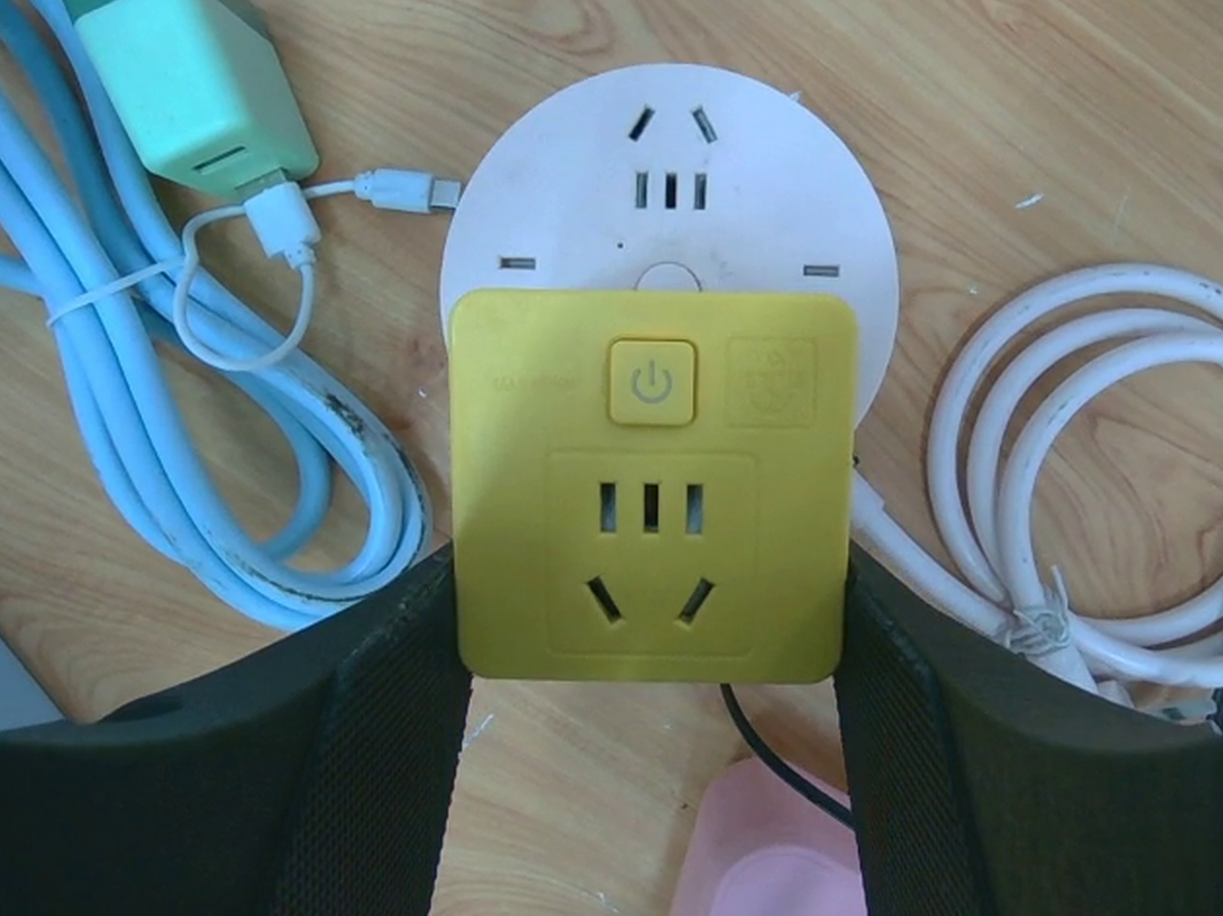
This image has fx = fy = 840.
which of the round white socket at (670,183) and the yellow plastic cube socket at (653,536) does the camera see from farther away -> The round white socket.
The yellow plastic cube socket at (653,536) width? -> 5.9 cm.
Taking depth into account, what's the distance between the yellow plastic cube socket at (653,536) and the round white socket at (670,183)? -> 9.0 cm.
